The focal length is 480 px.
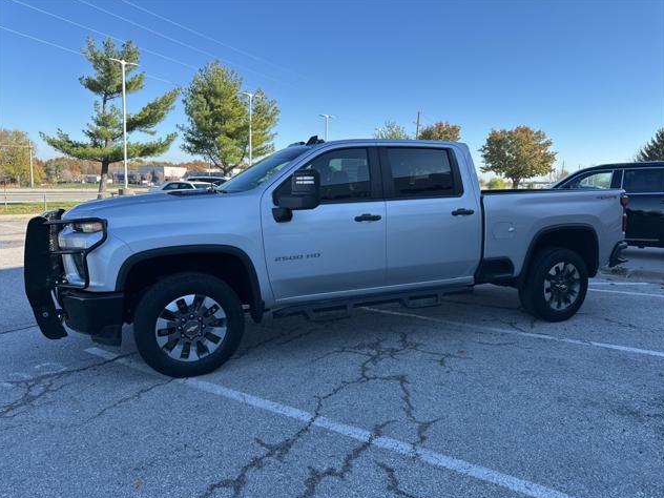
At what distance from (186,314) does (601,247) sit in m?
4.75

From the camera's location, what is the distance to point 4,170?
7625 cm

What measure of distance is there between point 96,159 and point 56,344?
2880 cm

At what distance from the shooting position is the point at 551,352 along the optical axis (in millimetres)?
4586

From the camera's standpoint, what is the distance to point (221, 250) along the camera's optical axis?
3895 millimetres

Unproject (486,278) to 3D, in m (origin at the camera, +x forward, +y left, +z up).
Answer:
(5.14, -1.65, -0.32)

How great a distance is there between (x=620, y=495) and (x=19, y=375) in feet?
14.8

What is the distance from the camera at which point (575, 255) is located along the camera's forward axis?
5.50m

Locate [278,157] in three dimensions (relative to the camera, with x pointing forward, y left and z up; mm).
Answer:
(4746, 522, 905)

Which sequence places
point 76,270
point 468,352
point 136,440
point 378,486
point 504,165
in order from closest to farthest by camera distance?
point 378,486 → point 136,440 → point 76,270 → point 468,352 → point 504,165

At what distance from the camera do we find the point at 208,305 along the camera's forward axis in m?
3.96

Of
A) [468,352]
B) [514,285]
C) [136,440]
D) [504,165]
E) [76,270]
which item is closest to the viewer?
[136,440]

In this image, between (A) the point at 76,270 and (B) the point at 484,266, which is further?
(B) the point at 484,266

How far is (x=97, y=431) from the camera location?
320 cm

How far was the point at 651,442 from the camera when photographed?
301 cm

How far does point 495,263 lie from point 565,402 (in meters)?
1.89

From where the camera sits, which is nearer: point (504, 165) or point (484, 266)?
point (484, 266)

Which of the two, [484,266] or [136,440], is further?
[484,266]

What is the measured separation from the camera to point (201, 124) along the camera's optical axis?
113ft

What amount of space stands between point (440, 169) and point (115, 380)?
361cm

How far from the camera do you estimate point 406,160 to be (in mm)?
4746

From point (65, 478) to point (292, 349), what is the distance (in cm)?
237

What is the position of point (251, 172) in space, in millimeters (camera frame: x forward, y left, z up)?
(4789, 798, 757)
